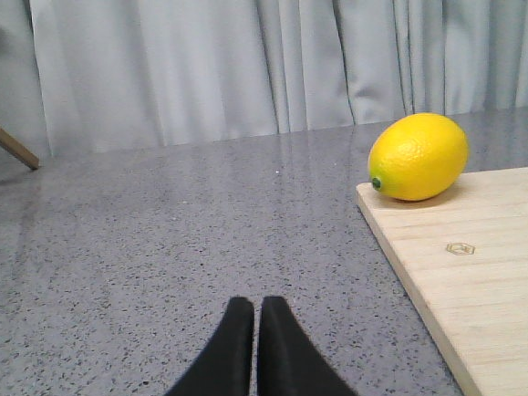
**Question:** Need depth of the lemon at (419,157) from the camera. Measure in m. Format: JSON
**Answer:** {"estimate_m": 0.338}

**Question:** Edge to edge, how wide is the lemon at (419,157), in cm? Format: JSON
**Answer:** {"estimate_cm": 7.5}

